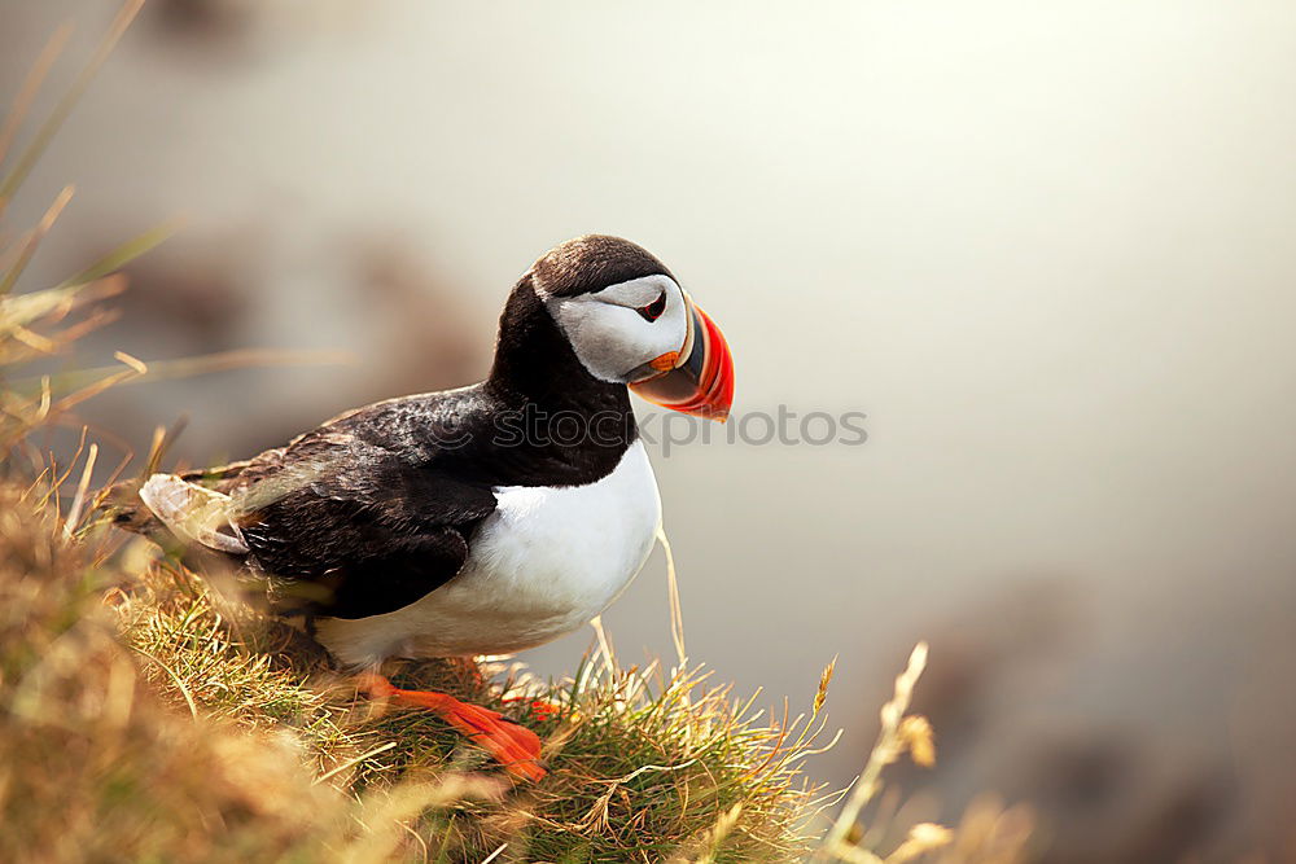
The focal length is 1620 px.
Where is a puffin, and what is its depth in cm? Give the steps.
Pixel: (471, 488)
Edge pixels: (274, 608), (719, 333)
Size in the image = √((719 - 274)² + (608 - 333)²) = 523 px
Physical size ≈ 16.5 cm
Depth = focal length × physical size / size in the image = 1620 × 16.5 / 523 = 51.1 cm
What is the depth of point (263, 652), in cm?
50.7
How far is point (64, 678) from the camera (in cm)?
36.3
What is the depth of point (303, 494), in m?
0.506
